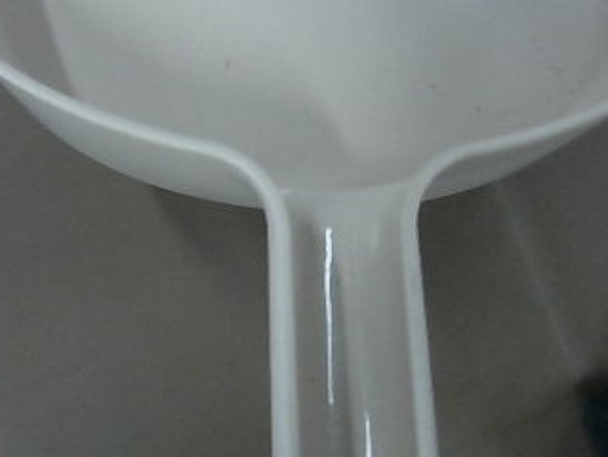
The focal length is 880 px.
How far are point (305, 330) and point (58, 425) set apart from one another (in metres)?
0.143

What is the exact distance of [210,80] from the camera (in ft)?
0.841

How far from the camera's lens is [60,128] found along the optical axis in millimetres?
199

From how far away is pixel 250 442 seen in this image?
0.929ft

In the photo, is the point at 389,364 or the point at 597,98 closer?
the point at 389,364

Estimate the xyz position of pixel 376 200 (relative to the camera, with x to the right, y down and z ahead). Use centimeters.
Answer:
(1.4, -0.5, 17.6)

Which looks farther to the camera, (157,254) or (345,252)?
(157,254)

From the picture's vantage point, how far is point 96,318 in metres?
0.282

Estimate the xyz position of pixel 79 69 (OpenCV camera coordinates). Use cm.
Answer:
(-6.2, -4.4, 24.6)

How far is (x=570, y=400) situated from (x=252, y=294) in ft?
0.371

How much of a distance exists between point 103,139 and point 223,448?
0.432 ft

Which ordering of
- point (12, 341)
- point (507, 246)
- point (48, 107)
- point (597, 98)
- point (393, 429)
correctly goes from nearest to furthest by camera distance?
point (393, 429)
point (48, 107)
point (597, 98)
point (12, 341)
point (507, 246)

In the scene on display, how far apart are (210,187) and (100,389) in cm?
11.3

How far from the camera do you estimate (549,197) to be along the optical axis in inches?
12.01

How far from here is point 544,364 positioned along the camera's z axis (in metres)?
0.297

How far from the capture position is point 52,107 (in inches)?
7.04

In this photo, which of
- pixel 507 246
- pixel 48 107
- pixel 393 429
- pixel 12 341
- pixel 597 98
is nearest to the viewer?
pixel 393 429

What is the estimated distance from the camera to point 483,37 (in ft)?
0.854

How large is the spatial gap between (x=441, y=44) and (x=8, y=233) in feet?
0.483

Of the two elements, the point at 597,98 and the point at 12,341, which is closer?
the point at 597,98

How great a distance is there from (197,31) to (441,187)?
0.100 metres

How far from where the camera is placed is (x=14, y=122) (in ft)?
0.944

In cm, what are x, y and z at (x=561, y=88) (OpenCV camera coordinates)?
(7.2, -3.9, 25.0)
